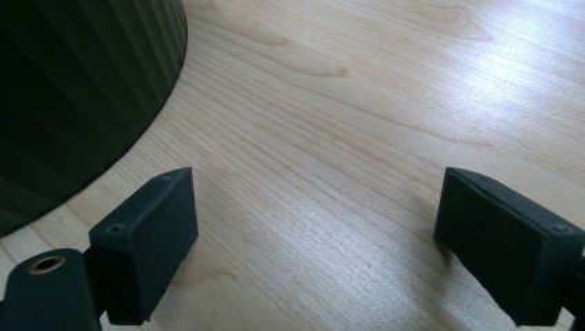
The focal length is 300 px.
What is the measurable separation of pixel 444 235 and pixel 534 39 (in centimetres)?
12.2

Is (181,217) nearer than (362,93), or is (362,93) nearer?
(181,217)

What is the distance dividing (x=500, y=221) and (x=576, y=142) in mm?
84

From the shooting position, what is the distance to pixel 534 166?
113 mm

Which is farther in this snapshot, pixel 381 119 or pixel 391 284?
pixel 381 119

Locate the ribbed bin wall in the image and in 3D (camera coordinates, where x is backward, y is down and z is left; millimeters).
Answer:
[75, 90], at (-87, -22, 63)

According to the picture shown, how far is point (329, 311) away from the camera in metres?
0.090

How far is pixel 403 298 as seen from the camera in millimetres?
92

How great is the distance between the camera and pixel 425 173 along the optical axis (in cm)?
11.2

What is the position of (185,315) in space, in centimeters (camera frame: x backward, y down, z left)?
(-9.0, 4.5, 3.2)

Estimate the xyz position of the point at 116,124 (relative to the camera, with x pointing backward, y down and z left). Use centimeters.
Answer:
(-10.6, -1.4, 6.2)

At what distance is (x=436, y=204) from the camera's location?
0.106 metres

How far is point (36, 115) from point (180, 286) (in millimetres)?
64

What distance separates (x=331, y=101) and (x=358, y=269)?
69 millimetres

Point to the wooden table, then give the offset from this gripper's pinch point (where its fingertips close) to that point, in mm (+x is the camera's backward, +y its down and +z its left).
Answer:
(359,104), offset (-16, -33, -20)

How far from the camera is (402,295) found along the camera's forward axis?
3.62 inches

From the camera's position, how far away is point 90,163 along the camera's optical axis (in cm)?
10.6

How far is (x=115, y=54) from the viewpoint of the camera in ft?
0.305
